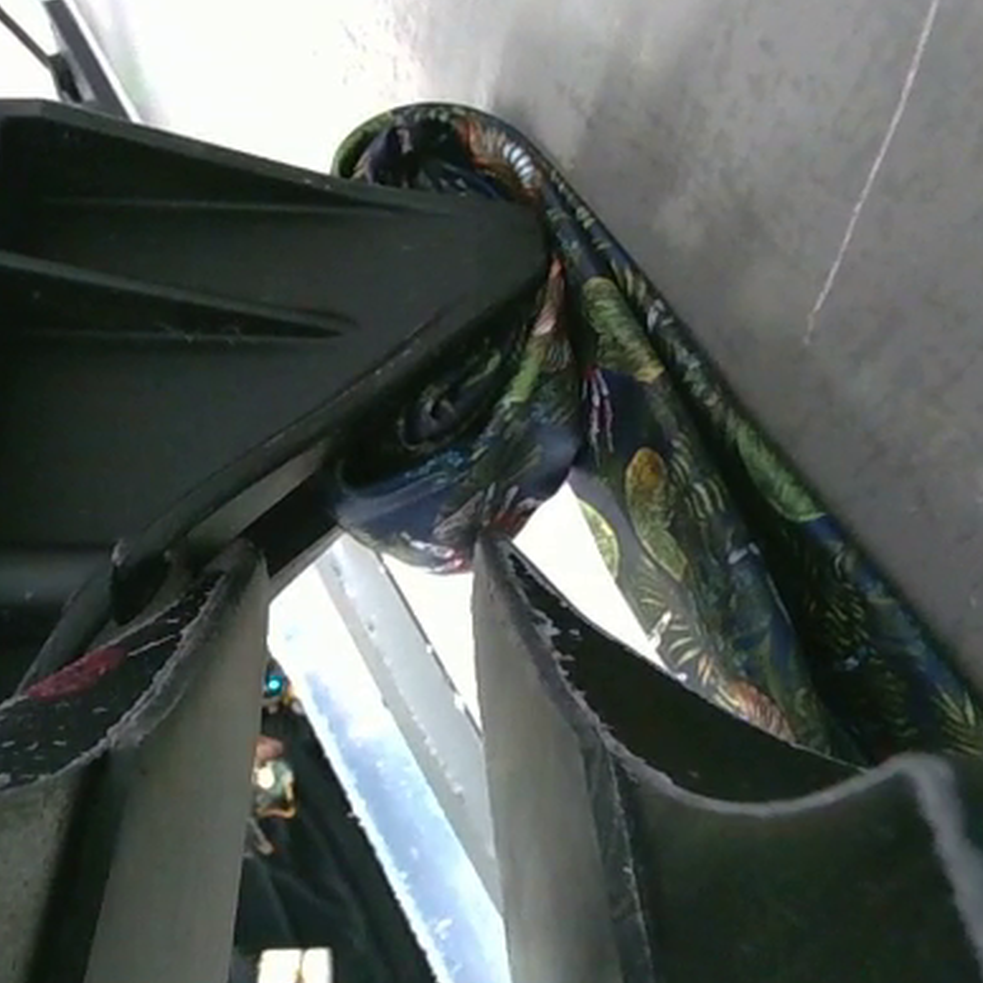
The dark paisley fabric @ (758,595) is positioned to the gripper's right.
